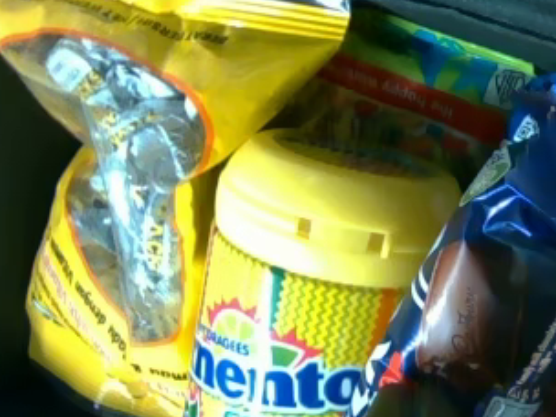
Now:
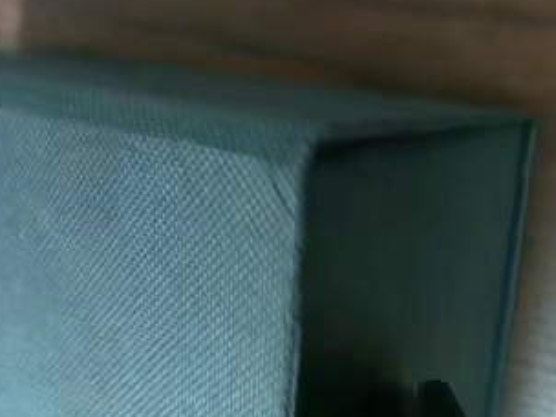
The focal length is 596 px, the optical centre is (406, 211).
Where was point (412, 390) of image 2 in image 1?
on the gripper
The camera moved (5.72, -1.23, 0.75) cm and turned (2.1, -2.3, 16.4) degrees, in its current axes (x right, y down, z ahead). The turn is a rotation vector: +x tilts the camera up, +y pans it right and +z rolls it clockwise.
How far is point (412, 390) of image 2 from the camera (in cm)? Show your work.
In image 1: it moves with the camera, so can't triangulate
Depth ≈ 9.2 cm
